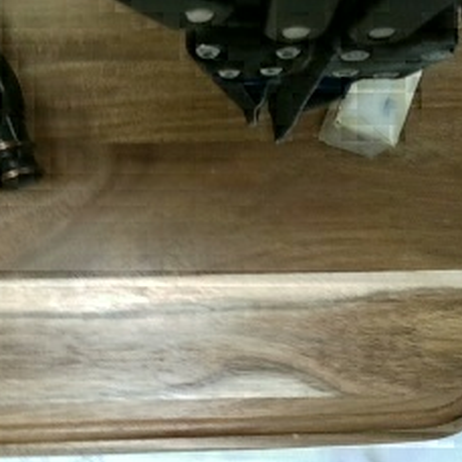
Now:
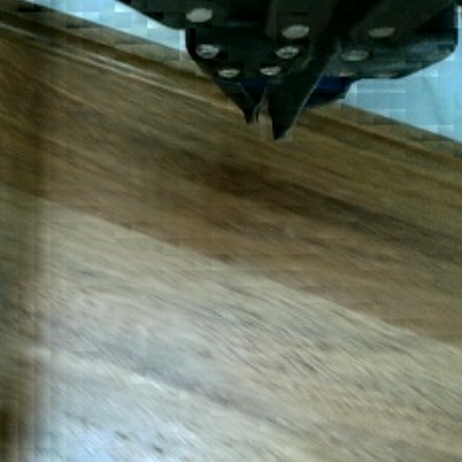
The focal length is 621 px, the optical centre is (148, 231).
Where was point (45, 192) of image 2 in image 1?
out of view
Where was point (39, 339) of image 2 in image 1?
[25, 61]
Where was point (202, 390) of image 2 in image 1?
[124, 54]
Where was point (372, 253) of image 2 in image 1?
out of view
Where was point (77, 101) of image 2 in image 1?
out of view
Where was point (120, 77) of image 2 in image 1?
out of view
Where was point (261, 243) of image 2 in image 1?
out of view
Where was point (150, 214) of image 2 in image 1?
out of view
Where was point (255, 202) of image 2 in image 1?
out of view
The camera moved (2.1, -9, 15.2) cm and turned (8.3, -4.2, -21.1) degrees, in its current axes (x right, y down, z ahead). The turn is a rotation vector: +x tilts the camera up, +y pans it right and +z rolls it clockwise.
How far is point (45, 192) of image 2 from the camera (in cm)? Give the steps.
In image 1: out of view, so can't triangulate
Depth by eye ≈ 20.6 cm
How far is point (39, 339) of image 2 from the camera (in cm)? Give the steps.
In image 1: (25, 61)
Lens distortion: small
Corrected for the turn = (25, 61) rotated by (-8.3, 4.2, 21.1) degrees = (124, 131)
Shift in y = 131 − 339 = -208 px
Pixels from centre = 131 − 231 = -100 px
Depth = (focal length × move down − pixels from centre × move ahead) ÷ shift = (621 × (-9) − (-100) × 15.2) ÷ (-208) = (-5589 − (-1520)) ÷ (-208) = -4069 ÷ (-208) = 19.6 cm
